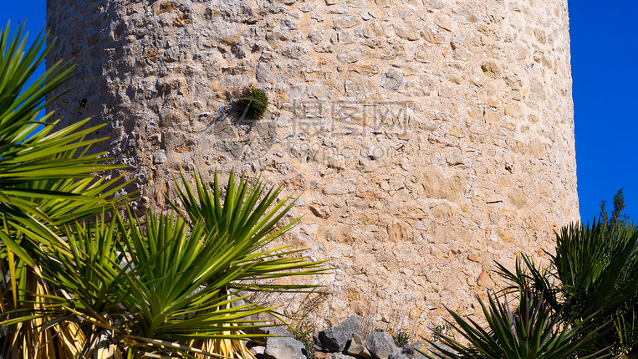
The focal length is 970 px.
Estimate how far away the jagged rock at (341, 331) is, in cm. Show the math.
Opposite edges: (319, 344), (359, 323)
Physical span: about 31.6 cm
Span in the image = sqrt((359 - 319)^2 + (344 - 323)^2) = 45 px
Depth = focal length * physical span / span in the image = 970 * 31.6 / 45 = 681.2 cm
